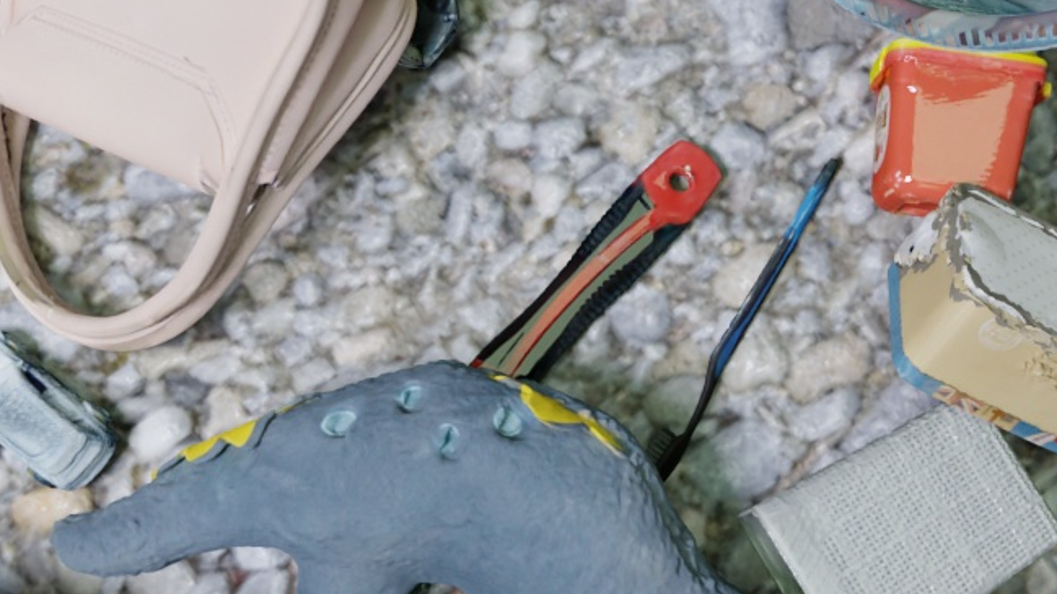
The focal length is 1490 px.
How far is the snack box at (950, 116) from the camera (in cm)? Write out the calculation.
Edges: (870, 88), (1051, 88)
Real size parallel to the image plane ≈ 8.5 cm
Size in the image = 1051 − 870 = 181 px
Distance = focal length × real size / size in the image = 1490 × 8.5 / 181 = 70.0 cm
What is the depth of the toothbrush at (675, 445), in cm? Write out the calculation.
Edges: (842, 161), (655, 460)
Real size parallel to the image plane ≈ 17.2 cm
Size in the image = √((842 − 655)² + (460 − 161)²) = 353 px
Distance = focal length × real size / size in the image = 1490 × 17.2 / 353 = 72.6 cm
